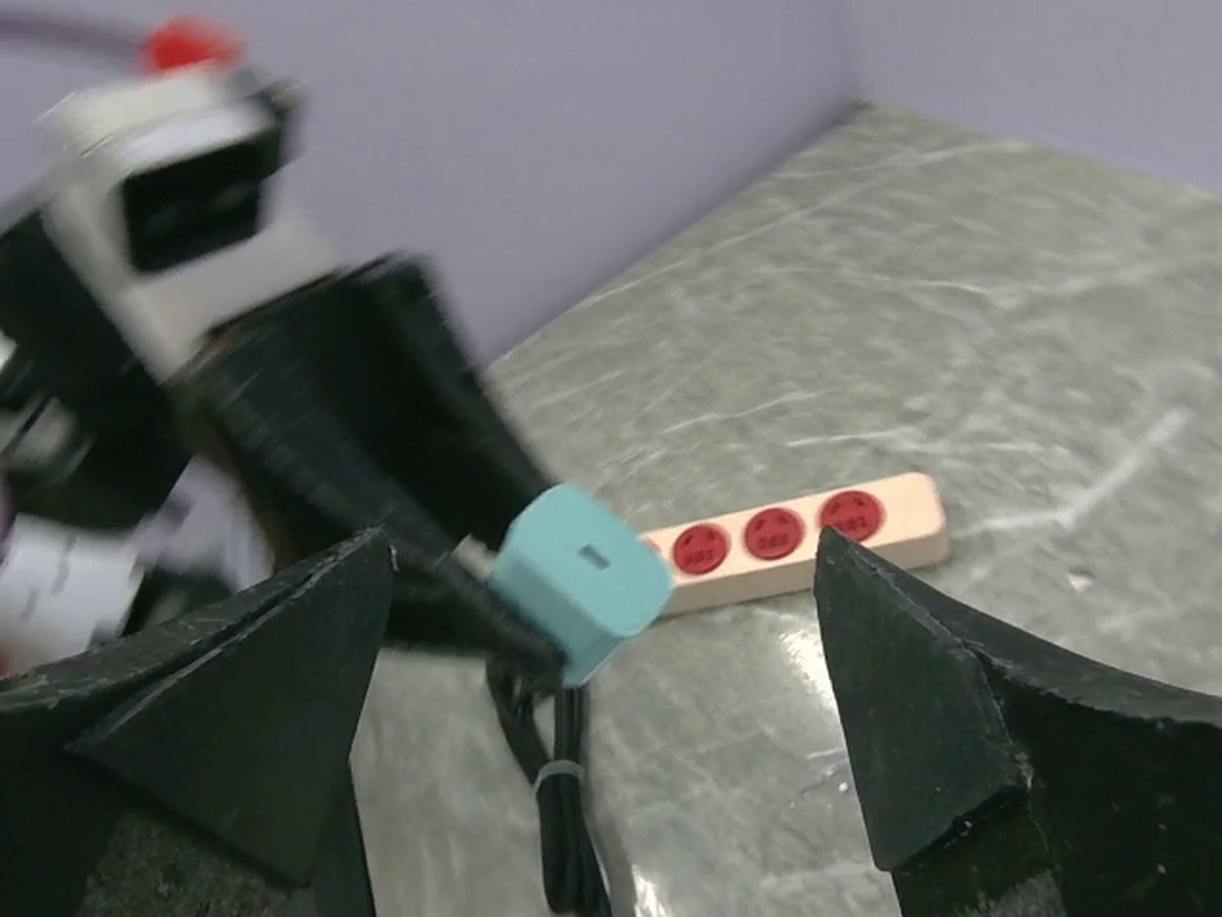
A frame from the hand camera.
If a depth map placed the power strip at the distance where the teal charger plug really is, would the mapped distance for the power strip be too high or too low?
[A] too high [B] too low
B
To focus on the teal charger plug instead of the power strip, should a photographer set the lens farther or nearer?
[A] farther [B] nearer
B
